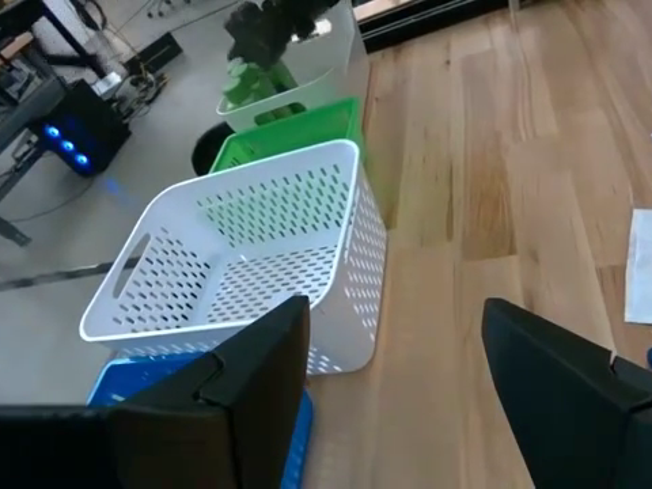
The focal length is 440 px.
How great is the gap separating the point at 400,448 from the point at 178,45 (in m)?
4.926

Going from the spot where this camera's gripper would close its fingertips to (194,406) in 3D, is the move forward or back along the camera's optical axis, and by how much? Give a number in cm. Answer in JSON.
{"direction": "back", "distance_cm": 4.9}

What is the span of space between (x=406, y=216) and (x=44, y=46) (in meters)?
4.430

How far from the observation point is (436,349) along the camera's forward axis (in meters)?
0.272

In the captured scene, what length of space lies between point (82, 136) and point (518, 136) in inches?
135.90

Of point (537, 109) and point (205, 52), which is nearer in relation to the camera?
point (537, 109)

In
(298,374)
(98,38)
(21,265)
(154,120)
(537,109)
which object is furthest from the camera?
(98,38)

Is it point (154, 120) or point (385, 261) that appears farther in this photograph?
point (154, 120)

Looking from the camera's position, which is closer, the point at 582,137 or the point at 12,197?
the point at 582,137

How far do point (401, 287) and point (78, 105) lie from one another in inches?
139.28

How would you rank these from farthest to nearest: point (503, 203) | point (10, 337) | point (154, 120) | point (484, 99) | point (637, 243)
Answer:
point (154, 120) → point (10, 337) → point (484, 99) → point (503, 203) → point (637, 243)

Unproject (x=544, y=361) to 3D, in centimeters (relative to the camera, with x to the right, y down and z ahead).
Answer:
(3.9, 2.1, 7.5)

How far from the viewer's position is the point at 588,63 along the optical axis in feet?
1.248

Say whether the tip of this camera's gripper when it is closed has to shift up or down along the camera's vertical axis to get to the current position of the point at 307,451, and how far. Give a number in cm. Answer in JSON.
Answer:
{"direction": "down", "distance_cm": 10.6}

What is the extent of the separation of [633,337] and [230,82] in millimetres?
412

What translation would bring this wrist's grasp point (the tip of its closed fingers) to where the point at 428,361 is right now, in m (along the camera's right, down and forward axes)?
(0.045, 0.053, 0.160)

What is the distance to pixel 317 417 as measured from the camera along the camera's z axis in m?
0.280

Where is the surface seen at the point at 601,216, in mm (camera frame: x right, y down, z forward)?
(183, -19, 277)

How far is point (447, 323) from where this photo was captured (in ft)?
0.916

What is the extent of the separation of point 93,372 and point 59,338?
403mm

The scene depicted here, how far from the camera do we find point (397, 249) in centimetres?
34.1

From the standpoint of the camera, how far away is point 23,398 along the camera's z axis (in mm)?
1925

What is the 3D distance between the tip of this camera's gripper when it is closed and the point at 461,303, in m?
0.190

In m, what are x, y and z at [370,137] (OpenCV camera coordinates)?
(0.047, -0.111, 0.458)

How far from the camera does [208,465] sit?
5.4 centimetres

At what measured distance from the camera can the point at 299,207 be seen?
36.6 centimetres

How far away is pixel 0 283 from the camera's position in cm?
279.9
